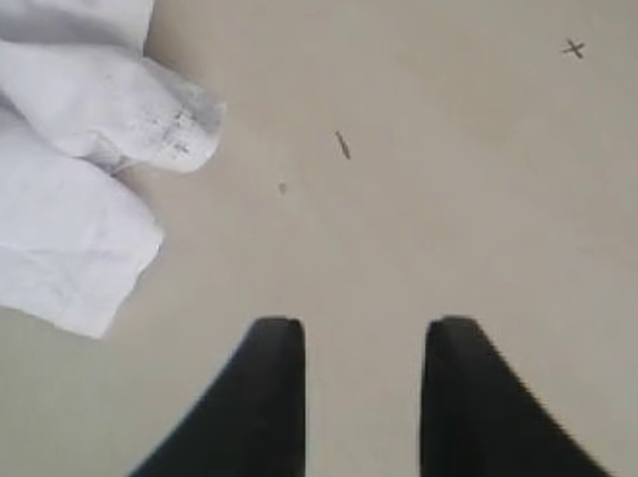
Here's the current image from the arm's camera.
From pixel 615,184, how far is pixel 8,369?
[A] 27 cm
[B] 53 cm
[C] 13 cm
A
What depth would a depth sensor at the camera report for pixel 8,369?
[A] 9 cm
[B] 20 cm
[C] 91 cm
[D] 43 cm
D
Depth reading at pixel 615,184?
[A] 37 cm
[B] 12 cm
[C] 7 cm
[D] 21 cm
A
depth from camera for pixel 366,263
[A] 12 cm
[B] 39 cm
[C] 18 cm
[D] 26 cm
B
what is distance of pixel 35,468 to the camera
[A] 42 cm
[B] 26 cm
A
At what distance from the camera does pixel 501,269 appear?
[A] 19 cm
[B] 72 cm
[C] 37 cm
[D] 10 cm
C
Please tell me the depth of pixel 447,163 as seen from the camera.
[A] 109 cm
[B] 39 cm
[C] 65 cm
B
